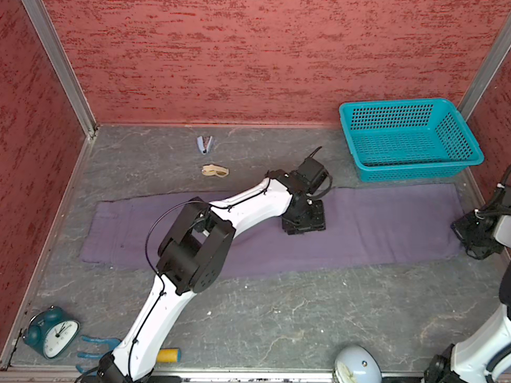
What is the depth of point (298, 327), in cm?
84.6
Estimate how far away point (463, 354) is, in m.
0.638
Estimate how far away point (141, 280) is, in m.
0.909
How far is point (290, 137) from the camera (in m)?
1.224
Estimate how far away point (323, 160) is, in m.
1.163
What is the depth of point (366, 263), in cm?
93.9
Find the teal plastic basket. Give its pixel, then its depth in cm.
(409, 137), 121.4 cm
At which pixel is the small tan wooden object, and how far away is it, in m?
(210, 169), 1.104 m
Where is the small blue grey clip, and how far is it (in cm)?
(203, 142), 117.1 cm
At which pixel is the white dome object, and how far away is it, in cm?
(356, 368), 71.6 cm
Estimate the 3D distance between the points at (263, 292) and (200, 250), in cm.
36.7
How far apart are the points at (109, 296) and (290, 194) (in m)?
0.503
